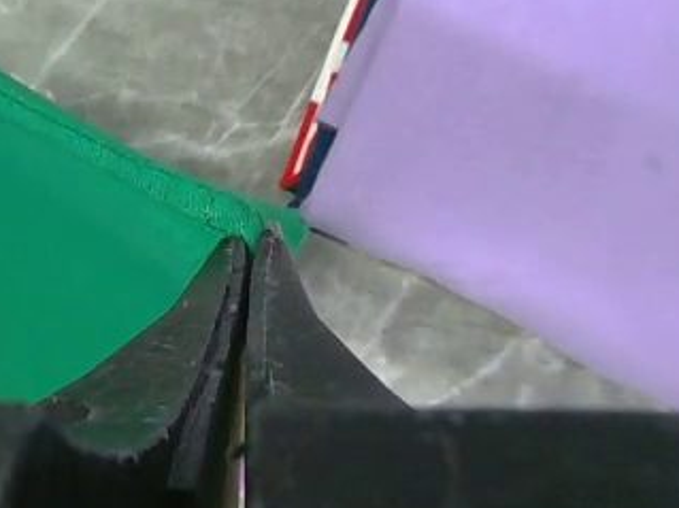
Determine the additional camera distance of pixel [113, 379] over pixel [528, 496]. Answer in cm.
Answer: 5.3
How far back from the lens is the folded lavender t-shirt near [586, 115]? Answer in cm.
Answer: 40.2
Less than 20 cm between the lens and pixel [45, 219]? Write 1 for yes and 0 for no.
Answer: 0
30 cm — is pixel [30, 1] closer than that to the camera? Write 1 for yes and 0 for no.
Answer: 0
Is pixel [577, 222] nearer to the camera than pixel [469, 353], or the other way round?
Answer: pixel [577, 222]
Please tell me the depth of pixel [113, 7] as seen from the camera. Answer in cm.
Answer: 43.0
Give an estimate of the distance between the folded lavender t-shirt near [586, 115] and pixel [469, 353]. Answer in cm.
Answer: 14.7
